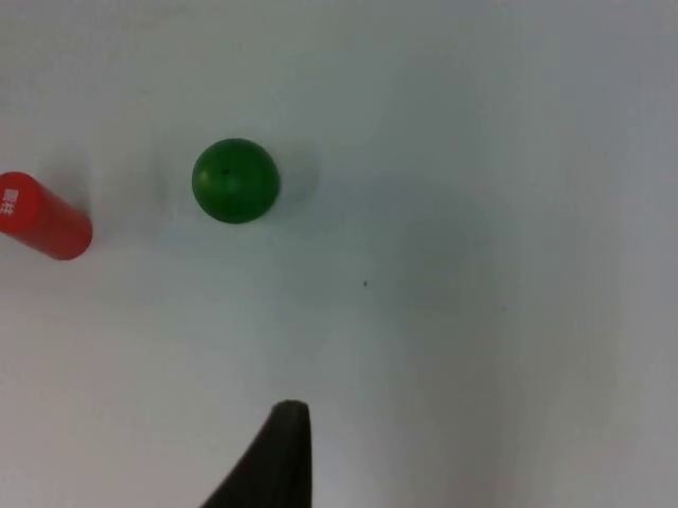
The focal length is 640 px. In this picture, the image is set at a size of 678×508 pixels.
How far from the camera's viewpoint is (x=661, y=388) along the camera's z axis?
0.324 metres

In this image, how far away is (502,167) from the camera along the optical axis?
13.72 inches

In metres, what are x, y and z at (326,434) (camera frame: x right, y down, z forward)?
(-0.006, 0.082, 0.326)

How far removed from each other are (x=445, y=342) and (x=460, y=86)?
0.466ft

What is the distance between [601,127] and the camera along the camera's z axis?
13.80 inches

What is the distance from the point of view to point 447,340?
1.091ft

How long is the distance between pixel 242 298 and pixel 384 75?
0.482 ft

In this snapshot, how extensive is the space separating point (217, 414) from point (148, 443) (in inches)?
1.46

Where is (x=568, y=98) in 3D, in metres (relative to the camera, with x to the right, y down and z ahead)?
(0.125, -0.095, 0.354)

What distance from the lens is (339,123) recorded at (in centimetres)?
35.7

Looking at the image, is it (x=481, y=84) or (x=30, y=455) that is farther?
(x=481, y=84)

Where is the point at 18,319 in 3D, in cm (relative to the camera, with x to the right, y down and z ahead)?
(-16.8, 2.5, 34.3)

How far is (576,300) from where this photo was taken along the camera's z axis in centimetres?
33.4

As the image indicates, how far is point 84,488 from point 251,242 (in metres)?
0.149

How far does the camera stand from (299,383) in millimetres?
331

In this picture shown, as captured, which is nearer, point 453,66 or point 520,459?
point 520,459

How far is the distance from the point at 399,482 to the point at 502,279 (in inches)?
4.54

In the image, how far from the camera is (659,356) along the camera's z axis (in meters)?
0.327

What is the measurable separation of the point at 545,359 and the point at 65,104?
294 mm

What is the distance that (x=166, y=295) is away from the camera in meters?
0.342

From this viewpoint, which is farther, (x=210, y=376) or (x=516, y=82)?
(x=516, y=82)
